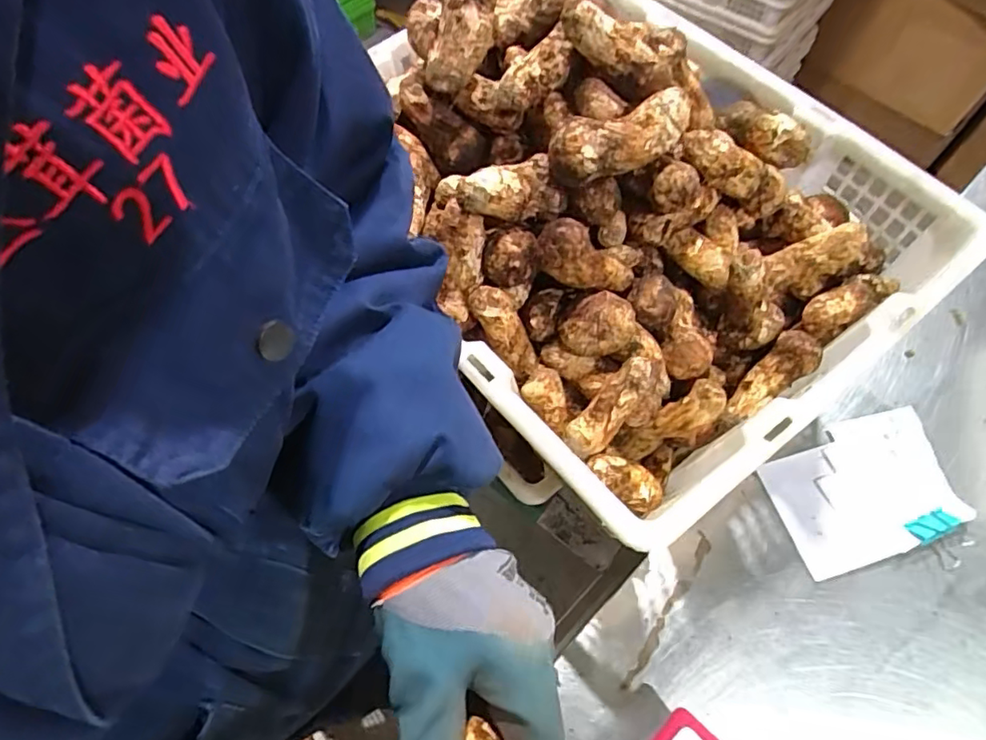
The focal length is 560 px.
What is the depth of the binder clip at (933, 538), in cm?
48.9
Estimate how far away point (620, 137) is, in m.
0.35
